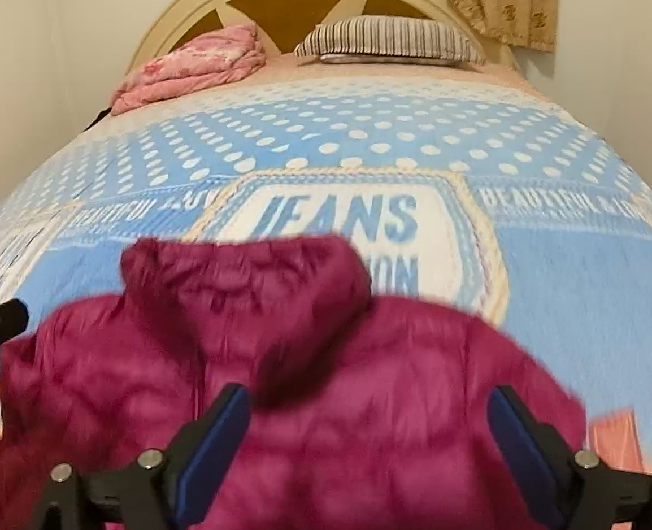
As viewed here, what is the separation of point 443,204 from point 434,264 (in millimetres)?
102

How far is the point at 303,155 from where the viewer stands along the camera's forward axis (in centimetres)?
48.7

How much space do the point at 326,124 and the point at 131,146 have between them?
1.475 ft

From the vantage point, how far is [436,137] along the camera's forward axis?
0.515 meters

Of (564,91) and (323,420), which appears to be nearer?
(323,420)

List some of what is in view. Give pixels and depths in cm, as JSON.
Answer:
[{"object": "magenta puffer jacket", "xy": [318, 418], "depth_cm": 17.8}, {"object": "striped pillow", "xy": [392, 40], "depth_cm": 98.4}]

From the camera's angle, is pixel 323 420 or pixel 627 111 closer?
pixel 323 420

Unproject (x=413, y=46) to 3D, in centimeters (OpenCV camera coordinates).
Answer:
(26.8, -74.8, 97.7)

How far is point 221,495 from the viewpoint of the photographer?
0.151 meters

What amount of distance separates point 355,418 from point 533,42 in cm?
164.4

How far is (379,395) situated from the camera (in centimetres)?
18.0

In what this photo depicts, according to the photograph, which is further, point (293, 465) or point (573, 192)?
point (573, 192)

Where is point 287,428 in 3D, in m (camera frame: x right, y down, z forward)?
(-0.024, 0.091, 0.179)

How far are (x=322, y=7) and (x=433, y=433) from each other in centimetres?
154.2

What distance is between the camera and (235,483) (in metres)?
0.157

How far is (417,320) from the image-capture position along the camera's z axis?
0.212 metres

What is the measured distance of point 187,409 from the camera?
196 mm

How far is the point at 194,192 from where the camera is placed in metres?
0.441
